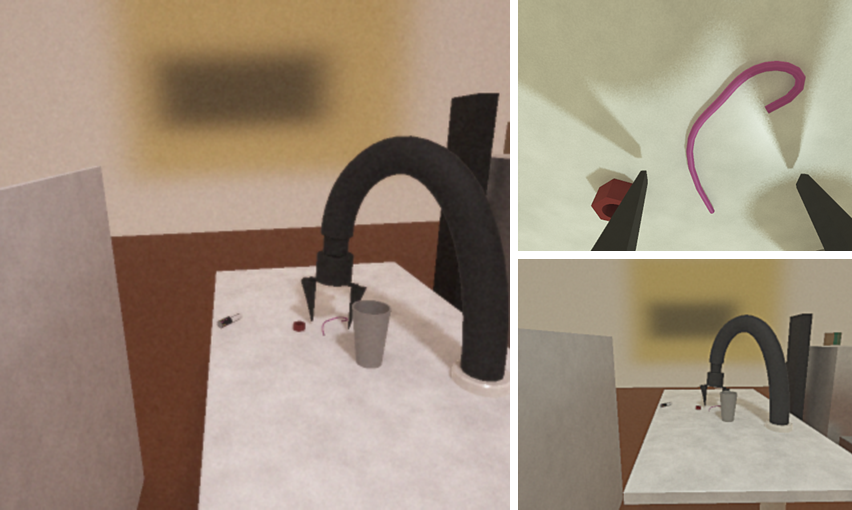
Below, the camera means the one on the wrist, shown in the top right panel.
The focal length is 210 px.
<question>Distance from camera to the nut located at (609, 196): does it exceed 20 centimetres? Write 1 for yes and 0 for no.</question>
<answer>0</answer>
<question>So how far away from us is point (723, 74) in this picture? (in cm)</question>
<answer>8.8</answer>
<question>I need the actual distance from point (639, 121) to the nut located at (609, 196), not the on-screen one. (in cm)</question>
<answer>5.0</answer>
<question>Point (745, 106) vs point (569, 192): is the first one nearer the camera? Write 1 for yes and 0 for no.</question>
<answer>1</answer>
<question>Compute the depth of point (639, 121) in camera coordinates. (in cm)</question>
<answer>10.5</answer>
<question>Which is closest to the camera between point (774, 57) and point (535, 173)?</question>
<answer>point (774, 57)</answer>
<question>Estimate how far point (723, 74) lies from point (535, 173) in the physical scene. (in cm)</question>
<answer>12.9</answer>
